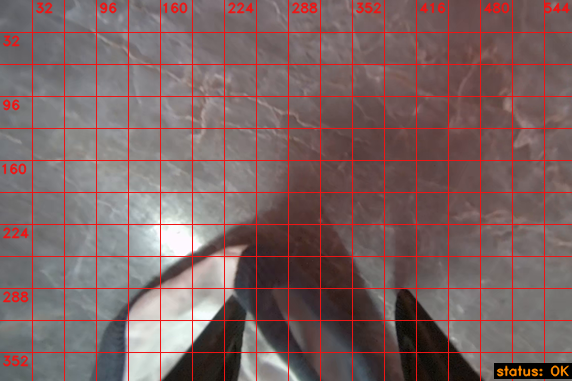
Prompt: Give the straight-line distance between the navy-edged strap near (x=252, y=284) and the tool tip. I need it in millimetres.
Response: 26 mm

